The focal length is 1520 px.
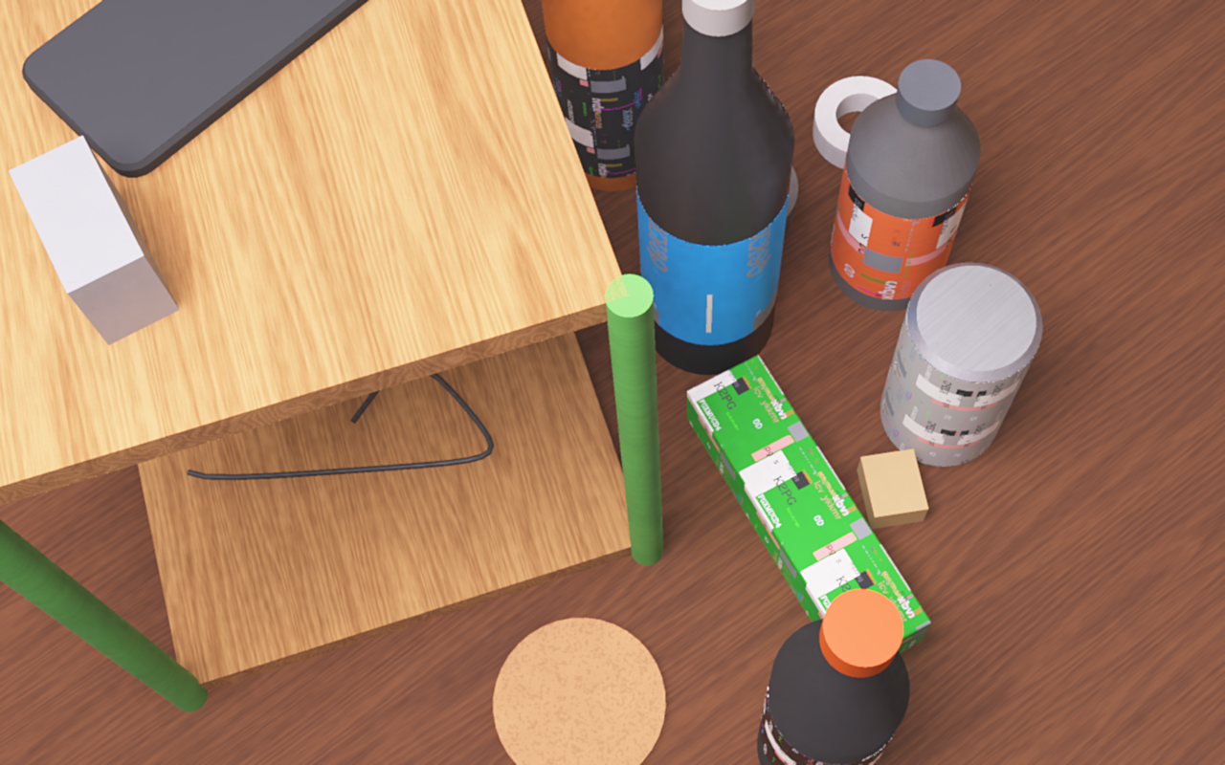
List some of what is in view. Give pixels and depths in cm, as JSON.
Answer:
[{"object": "bottle", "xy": [902, 188], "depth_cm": 77.0}, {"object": "box", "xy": [794, 495], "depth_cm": 79.9}]

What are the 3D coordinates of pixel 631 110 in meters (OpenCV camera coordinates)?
(0.010, -0.153, 0.853)

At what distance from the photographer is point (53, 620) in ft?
2.720

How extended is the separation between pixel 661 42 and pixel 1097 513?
13.80 inches

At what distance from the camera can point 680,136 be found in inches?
26.92

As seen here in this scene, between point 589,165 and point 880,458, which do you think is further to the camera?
point 589,165

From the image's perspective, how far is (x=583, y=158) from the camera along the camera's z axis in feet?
2.956

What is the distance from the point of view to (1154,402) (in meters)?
0.854

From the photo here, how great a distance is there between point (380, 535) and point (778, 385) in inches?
9.42

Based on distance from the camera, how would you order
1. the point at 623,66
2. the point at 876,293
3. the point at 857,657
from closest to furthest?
1. the point at 857,657
2. the point at 623,66
3. the point at 876,293

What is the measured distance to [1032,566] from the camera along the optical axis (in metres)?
0.818

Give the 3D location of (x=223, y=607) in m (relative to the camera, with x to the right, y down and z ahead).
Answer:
(-0.208, 0.121, 0.812)

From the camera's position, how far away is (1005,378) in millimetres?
737

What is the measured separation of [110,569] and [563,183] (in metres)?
0.408

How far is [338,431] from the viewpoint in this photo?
85.2 centimetres

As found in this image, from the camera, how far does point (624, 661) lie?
802mm

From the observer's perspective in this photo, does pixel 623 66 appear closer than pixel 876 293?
Yes

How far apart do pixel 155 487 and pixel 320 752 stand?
17.6 cm
